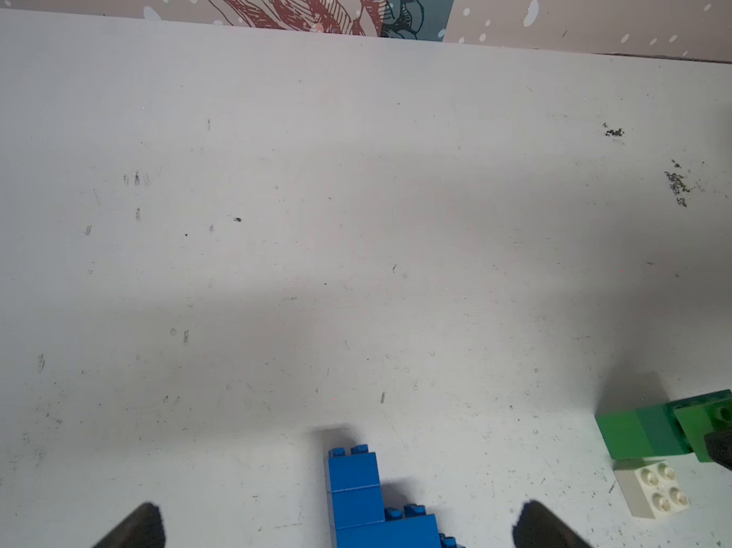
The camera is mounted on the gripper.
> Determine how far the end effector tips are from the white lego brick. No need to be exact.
29 centimeters
